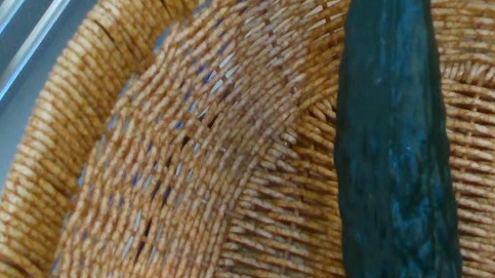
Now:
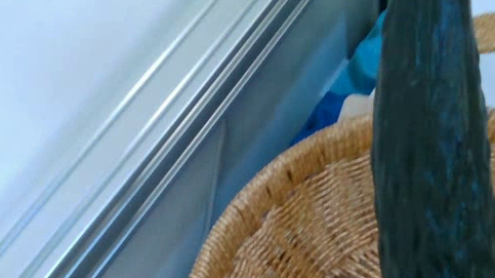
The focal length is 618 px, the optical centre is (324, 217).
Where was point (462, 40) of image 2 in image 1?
moved
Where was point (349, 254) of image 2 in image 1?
[311, 109]
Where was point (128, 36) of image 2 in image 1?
out of view
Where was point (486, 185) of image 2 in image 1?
moved
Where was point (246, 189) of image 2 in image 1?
out of view
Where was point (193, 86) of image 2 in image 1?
out of view
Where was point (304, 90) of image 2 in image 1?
out of view
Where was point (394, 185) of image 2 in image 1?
moved
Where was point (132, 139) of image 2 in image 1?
out of view
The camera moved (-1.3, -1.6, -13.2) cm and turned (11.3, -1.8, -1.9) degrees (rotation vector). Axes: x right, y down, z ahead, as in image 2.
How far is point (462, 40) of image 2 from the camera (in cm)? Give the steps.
Match in image 1: it moved, so can't triangulate
Depth ≈ 14.2 cm
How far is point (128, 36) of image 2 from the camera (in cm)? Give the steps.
Match in image 1: out of view, so can't triangulate
Depth ≈ 50.7 cm
